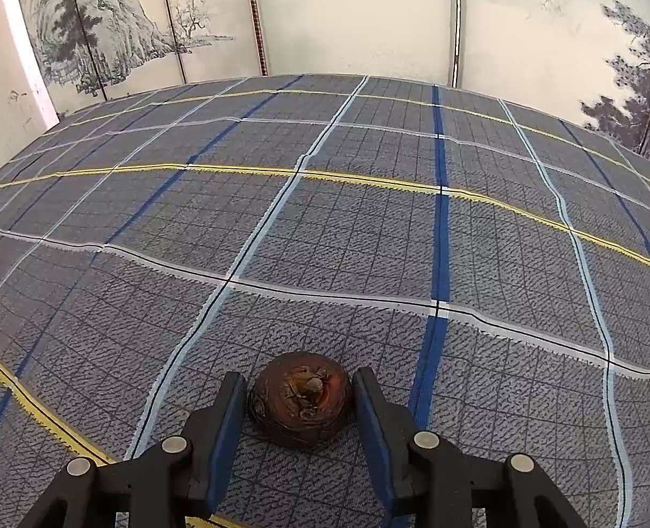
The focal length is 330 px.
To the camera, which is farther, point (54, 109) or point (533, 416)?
point (54, 109)

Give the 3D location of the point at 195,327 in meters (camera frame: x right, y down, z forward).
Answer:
(-0.061, 0.029, 0.146)

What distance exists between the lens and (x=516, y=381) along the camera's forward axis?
11.9 cm

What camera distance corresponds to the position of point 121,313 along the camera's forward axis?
5.99 inches

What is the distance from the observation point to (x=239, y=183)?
0.235 meters

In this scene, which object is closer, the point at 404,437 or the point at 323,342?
the point at 404,437

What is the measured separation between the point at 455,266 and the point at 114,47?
1.542 meters

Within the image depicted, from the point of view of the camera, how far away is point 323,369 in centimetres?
11.2

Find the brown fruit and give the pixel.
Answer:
(300, 397)

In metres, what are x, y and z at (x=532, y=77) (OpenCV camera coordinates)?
(0.474, -0.431, 0.551)

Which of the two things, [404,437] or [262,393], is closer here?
[404,437]

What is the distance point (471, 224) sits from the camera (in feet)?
0.632

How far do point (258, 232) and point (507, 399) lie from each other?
15.8 cm

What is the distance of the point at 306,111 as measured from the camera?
34.2 cm

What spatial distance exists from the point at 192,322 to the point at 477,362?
131 millimetres

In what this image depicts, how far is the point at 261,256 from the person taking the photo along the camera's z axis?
177 mm

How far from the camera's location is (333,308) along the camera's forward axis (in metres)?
0.151

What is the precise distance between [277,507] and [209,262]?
13.0 centimetres
